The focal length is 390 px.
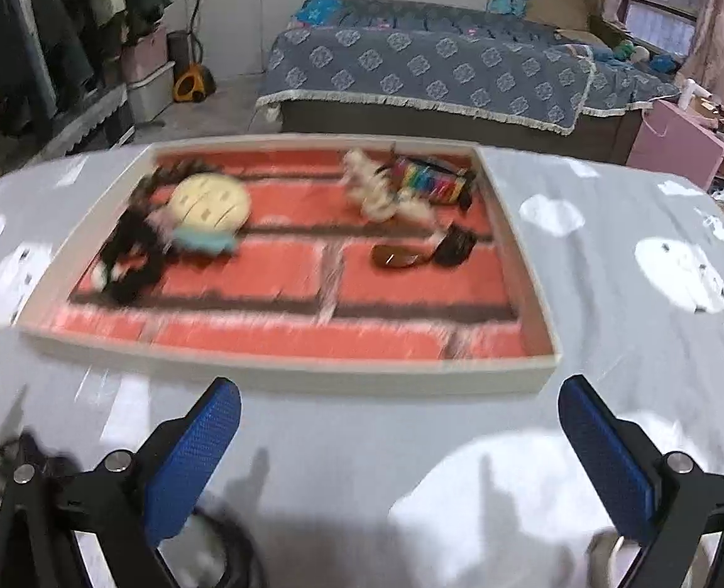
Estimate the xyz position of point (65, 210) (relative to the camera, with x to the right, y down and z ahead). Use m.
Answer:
(-0.320, -0.082, 0.319)

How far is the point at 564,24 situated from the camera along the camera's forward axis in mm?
2542

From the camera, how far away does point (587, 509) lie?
14.9 cm

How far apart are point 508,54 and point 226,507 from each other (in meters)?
1.603

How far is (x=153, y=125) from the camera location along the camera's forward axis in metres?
2.333

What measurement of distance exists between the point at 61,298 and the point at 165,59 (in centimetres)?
311.6

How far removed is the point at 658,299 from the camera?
24.1 centimetres

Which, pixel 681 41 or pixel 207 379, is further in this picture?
pixel 681 41

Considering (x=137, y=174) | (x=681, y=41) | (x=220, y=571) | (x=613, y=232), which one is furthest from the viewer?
(x=681, y=41)

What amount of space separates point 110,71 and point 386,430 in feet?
9.210

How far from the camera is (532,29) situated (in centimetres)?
239.3

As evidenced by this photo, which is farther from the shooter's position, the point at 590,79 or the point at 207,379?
the point at 590,79

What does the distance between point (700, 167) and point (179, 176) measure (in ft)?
5.841

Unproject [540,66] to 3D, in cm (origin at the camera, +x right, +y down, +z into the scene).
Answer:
(70.3, -91.2, 124.2)

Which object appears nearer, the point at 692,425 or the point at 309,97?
the point at 692,425

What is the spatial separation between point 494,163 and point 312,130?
1238mm

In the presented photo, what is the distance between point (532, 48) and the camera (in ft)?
3.996

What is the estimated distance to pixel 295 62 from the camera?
123.5 centimetres

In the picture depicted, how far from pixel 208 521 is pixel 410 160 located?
0.295 m

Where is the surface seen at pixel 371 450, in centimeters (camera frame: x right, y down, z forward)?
(0.4, 7.8, 18.2)

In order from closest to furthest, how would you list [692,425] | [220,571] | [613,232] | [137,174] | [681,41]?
[220,571]
[692,425]
[613,232]
[137,174]
[681,41]

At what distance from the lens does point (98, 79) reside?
1.726 metres

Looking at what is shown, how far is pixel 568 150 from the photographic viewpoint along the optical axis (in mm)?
1525
